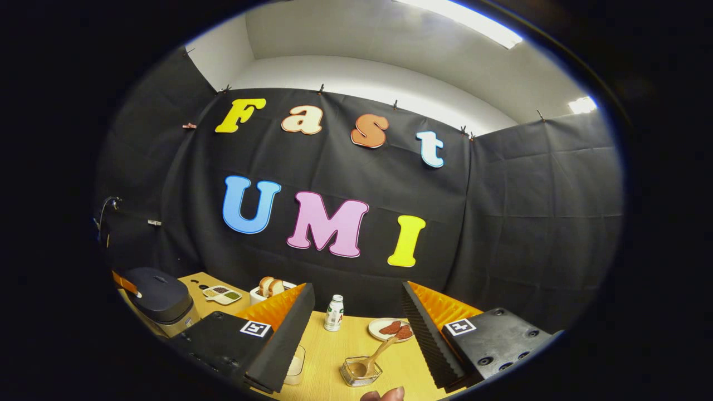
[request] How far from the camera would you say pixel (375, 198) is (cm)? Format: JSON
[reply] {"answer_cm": 92.6}
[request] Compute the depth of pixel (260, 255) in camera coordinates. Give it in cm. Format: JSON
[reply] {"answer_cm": 78.6}
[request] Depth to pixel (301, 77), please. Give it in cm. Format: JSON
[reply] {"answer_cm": 94.2}
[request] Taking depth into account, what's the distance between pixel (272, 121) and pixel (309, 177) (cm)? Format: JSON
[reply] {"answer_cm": 44.2}
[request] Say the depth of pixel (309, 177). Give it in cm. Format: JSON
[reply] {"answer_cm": 88.5}
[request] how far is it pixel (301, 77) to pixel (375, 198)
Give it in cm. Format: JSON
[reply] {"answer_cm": 113.2}
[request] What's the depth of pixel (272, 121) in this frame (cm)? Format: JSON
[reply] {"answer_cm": 82.9}
